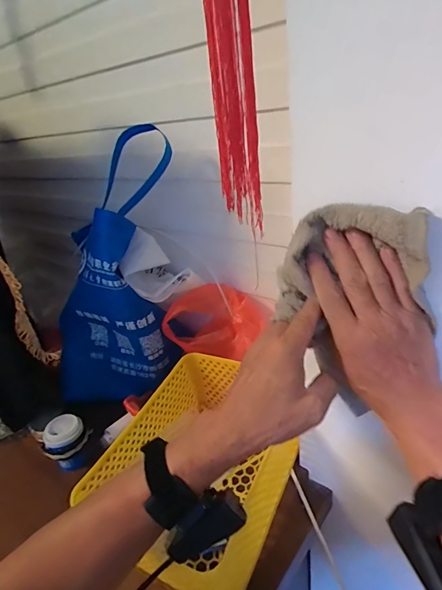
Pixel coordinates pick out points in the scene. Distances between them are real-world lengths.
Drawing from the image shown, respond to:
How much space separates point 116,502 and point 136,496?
0.018 meters

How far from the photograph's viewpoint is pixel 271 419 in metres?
0.317

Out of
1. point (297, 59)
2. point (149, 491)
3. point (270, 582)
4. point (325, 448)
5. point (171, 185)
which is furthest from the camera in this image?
point (171, 185)

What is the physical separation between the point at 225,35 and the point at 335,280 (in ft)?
0.810

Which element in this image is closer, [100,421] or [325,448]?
[325,448]

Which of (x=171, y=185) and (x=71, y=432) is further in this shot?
(x=171, y=185)

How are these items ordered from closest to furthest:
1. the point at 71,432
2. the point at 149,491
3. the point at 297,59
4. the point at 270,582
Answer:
the point at 149,491 < the point at 297,59 < the point at 270,582 < the point at 71,432

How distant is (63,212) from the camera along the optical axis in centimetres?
113.7

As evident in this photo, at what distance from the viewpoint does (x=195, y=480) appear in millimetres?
316

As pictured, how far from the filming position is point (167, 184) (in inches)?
27.64

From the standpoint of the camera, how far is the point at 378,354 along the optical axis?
328 millimetres

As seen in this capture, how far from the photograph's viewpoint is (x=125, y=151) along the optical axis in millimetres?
614

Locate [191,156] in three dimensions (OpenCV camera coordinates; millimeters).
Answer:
(-53, -248, 690)

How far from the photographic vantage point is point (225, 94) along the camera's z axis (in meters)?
0.373

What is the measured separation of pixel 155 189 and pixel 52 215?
2.017ft

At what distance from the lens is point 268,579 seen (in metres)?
0.461

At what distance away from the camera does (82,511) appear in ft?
1.050

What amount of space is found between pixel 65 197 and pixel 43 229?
0.630 feet

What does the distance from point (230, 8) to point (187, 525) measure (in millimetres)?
454

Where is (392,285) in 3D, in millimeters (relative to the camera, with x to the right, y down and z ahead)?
(153, -8, 341)

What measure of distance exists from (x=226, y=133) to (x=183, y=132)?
1.050ft

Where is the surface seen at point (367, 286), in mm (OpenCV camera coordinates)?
(131, -8, 343)
